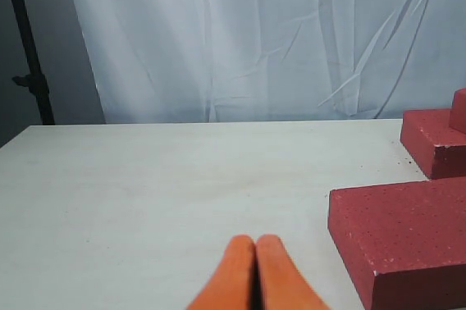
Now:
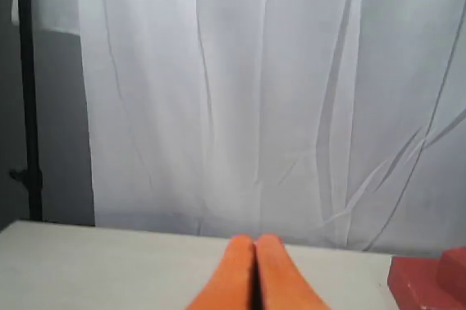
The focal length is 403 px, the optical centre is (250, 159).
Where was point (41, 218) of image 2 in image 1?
[52, 120]
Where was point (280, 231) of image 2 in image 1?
[290, 108]
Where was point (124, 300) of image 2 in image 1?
[143, 176]
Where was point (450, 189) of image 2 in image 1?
[463, 38]
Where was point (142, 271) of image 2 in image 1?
[156, 153]
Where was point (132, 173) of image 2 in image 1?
[132, 65]
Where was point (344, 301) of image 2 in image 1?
[356, 156]
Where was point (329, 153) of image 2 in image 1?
[332, 15]
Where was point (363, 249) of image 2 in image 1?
[374, 116]
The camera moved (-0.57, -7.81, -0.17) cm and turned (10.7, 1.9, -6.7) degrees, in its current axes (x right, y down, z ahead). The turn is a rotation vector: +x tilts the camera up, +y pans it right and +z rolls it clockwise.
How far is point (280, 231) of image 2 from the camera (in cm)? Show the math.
Match in image 1: (290, 108)
Lens distortion: small
With the camera's turn undone = (290, 108) rotated by (-10.7, -1.9, 6.7) degrees = (278, 188)
Parallax in y = 188 − 231 = -43 px
Pixels from centre = 188 − 159 = 29 px
Depth = (focal length × move down − pixels from centre × move ahead) / parallax = (403 × (-7.81) − 29 × (-0.17)) / (-43) = (-3147.43 − (-4.93)) / (-43) = -3142.5 / (-43) = 73.1 cm
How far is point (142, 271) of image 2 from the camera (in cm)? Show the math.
Match in image 1: (156, 153)
Lens distortion: small
With the camera's turn undone = (156, 153) rotated by (-10.7, -1.9, 6.7) degrees = (137, 217)
Parallax in y = 217 − 271 = -54 px
Pixels from centre = 217 − 159 = 58 px
Depth = (focal length × move down − pixels from centre × move ahead) / parallax = (403 × (-7.81) − 58 × (-0.17)) / (-54) = (-3147.43 − (-9.86)) / (-54) = -3137.57 / (-54) = 58.1 cm
